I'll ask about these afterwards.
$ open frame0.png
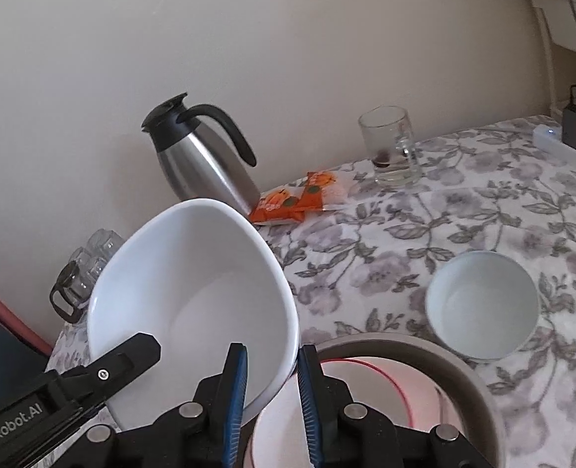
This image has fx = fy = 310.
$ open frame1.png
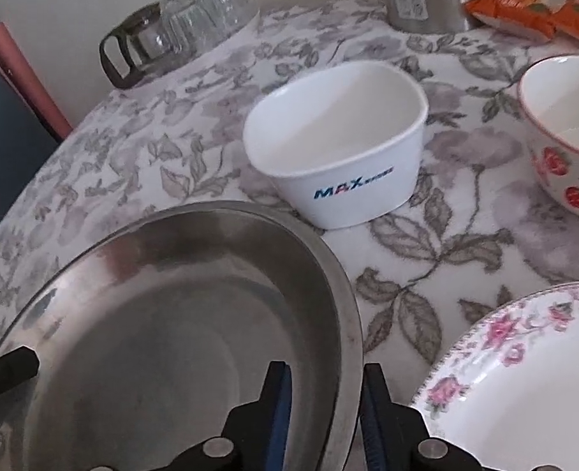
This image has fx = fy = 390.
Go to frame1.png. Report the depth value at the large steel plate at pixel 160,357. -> 19.1 centimetres.
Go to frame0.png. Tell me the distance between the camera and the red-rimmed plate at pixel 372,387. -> 18.2 centimetres.
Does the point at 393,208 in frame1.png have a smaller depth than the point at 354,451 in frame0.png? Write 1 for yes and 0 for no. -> 0
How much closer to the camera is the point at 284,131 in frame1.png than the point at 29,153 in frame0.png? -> 30.8 centimetres.
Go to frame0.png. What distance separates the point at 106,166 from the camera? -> 62.6 centimetres.
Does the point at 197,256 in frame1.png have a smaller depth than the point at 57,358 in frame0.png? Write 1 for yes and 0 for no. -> 1
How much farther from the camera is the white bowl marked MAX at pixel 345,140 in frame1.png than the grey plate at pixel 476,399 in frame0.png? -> 12.4 centimetres.
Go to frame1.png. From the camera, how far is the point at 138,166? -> 40.7 centimetres.
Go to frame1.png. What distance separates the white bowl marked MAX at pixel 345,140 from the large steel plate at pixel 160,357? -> 20.1 centimetres.
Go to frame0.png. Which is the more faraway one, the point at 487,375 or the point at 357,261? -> The point at 357,261.
